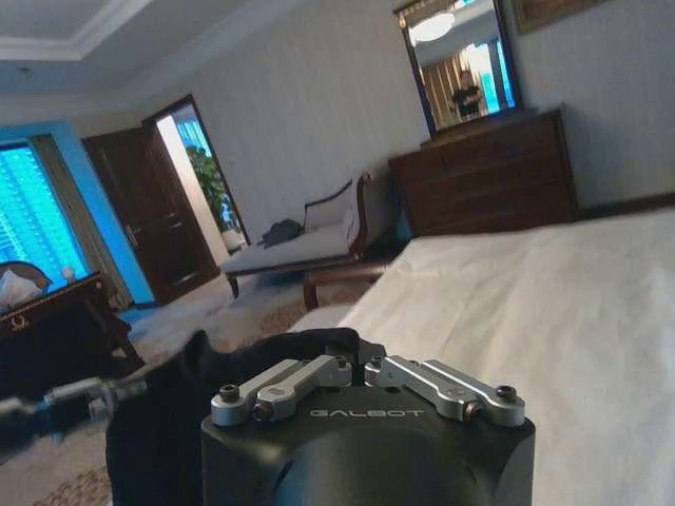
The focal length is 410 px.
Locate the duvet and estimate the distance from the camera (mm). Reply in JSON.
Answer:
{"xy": [550, 317], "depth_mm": 859}

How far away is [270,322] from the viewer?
126.09 inches

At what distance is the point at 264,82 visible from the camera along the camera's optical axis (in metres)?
3.862

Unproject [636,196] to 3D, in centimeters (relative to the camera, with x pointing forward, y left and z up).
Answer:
(281.3, -209.3, 42.3)

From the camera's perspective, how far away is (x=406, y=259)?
1551 mm

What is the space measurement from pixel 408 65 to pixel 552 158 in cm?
132.8

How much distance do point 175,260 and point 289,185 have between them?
71.72 inches

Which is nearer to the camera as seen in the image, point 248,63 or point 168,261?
point 248,63

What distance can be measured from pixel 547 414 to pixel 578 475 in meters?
0.114

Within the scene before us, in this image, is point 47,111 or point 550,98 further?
point 47,111

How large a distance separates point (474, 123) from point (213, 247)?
362.8 cm

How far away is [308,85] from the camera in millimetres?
3656

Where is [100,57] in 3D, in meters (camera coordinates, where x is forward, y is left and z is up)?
(3.610, 2.047, 1.775)

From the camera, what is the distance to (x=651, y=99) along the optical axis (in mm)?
2585

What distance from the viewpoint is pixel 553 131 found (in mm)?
2481

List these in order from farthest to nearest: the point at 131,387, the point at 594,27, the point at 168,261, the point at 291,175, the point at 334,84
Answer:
1. the point at 168,261
2. the point at 291,175
3. the point at 334,84
4. the point at 594,27
5. the point at 131,387

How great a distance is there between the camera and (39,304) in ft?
8.691

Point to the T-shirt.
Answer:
(174, 421)

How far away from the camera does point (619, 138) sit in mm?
2735
